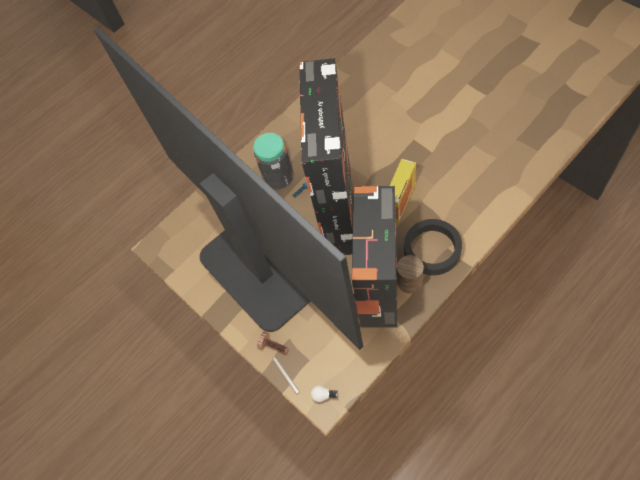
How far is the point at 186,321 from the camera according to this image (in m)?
1.808

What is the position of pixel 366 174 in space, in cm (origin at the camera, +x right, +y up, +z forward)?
(8.9, 12.6, 117.4)

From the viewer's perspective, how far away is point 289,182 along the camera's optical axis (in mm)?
1175

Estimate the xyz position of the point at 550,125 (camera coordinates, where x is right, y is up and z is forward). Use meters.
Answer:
(0.443, 0.220, 1.173)

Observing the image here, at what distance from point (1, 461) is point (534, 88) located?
5.443 feet

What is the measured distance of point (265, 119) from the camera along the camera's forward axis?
2.123m

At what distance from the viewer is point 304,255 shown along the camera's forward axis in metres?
0.772

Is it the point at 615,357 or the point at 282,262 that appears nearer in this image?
the point at 282,262

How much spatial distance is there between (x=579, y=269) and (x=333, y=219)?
104.3 cm

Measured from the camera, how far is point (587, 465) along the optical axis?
1.500 metres

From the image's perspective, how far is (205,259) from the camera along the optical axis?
112.0cm

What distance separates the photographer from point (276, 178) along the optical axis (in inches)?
45.03

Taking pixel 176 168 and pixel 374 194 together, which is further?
pixel 176 168

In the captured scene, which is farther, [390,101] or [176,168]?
[176,168]

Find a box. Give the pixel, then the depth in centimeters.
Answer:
(403, 185), 106.8 centimeters

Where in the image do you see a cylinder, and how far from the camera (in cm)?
(410,274), 100.0 cm

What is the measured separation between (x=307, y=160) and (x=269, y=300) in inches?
12.64

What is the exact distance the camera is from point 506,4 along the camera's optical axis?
133.1 cm

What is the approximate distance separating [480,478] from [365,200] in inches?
37.29
